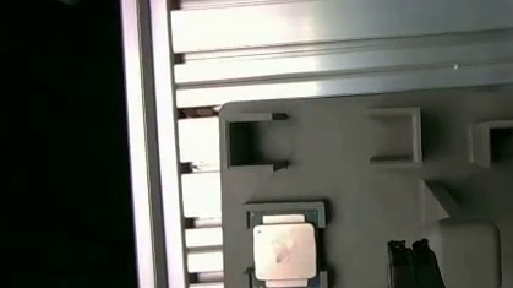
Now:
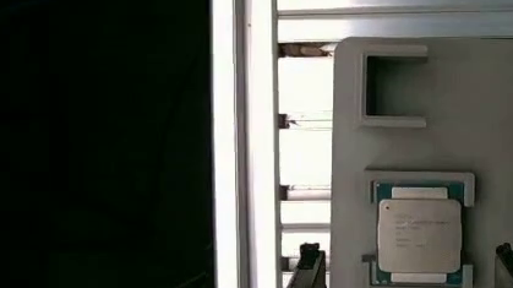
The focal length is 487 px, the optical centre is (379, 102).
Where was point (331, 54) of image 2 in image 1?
[218, 114]
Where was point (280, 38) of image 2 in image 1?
[179, 105]
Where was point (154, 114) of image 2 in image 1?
hidden
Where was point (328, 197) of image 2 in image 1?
[220, 225]
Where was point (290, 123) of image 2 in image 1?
[193, 168]
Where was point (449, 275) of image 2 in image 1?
[310, 279]
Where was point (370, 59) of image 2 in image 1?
[232, 124]
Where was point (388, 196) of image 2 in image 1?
[260, 223]
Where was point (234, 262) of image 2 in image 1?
[152, 279]
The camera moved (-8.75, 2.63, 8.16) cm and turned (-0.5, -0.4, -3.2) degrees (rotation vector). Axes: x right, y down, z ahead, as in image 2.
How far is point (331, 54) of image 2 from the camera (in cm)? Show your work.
In image 1: (218, 114)
Lens distortion: small
Without the rotation = (218, 114) rotated by (0.5, 0.4, 3.2) degrees = (221, 101)
Shift in x = 221 - 331 = -110 px
Pixels from centre = 221 - 379 = -158 px
Depth = (focal length × move right - pixels from centre × move ahead) / shift = (487 × (-8.75) - (-158) × 8.16) / (-110) = (-4261.25 - (-1289.28)) / (-110) = -2971.97 / (-110) = 27.0 cm
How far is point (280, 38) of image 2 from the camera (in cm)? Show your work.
In image 1: (179, 105)
Lens distortion: small
Without the rotation = (179, 105) rotated by (0.5, 0.4, 3.2) degrees = (183, 90)
Shift in x = 183 - 280 = -97 px
Pixels from centre = 183 - 379 = -196 px
Depth = (focal length × move right - pixels from centre × move ahead) / shift = (487 × (-8.75) - (-196) × 8.16) / (-97) = (-4261.25 - (-1599.36)) / (-97) = -2661.89 / (-97) = 27.4 cm
